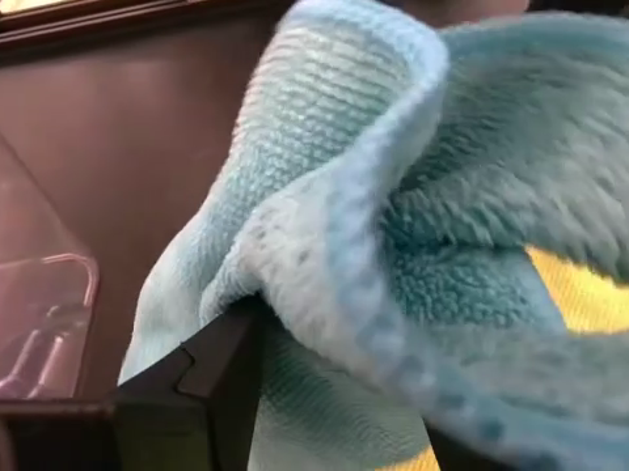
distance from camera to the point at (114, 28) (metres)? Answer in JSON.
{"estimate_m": 0.421}
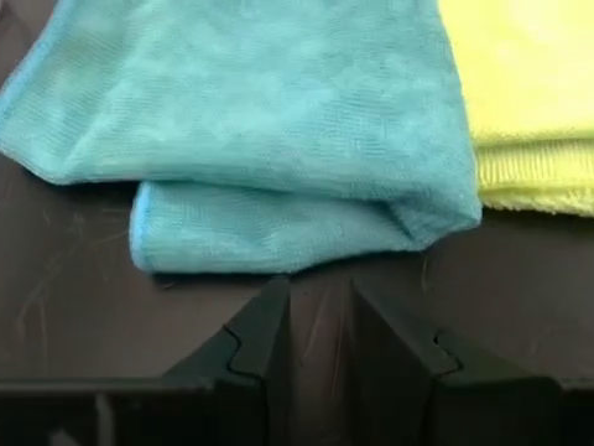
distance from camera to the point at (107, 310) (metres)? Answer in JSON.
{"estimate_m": 0.127}
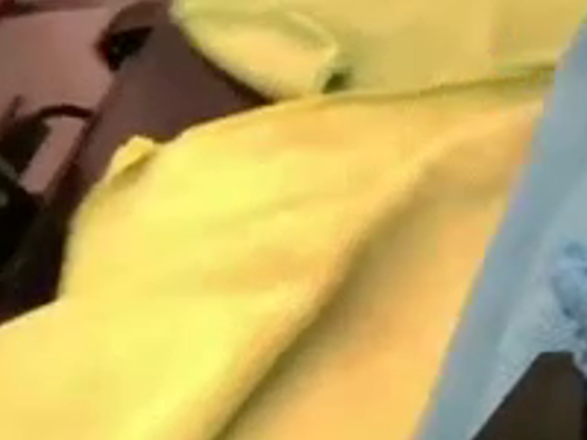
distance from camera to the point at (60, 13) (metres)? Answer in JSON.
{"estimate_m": 2.426}
